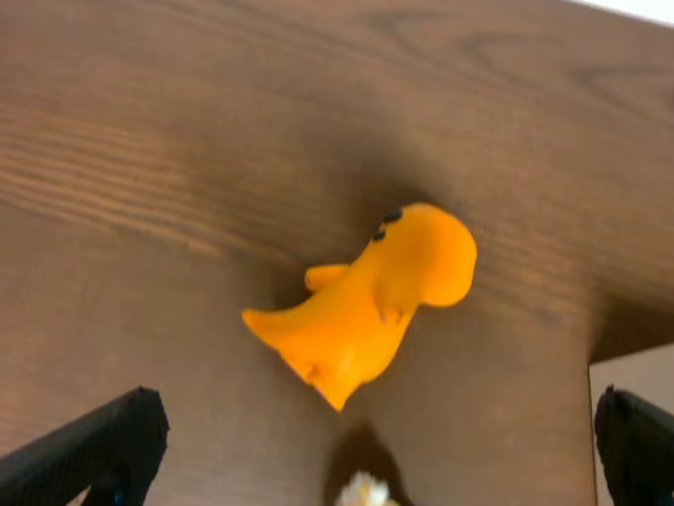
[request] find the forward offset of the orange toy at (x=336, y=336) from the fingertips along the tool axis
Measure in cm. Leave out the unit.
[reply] 12.9
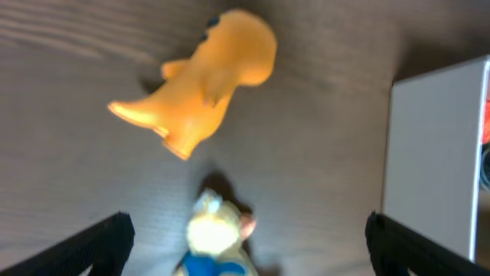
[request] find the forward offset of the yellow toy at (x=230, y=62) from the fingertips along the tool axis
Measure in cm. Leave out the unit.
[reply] 13.6
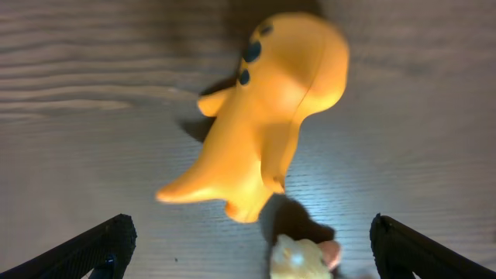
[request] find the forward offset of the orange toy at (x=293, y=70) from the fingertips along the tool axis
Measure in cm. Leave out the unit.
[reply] 7.0
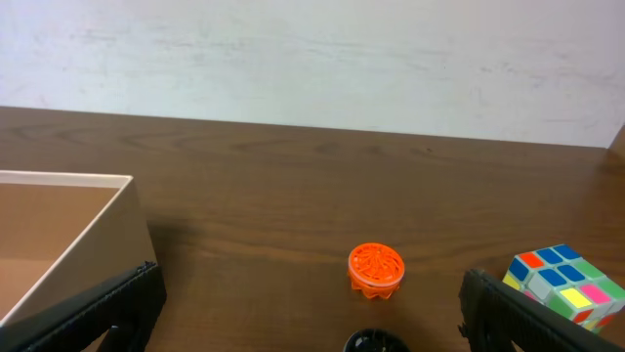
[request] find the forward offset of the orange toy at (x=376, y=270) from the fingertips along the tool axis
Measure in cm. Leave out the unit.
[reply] 15.5
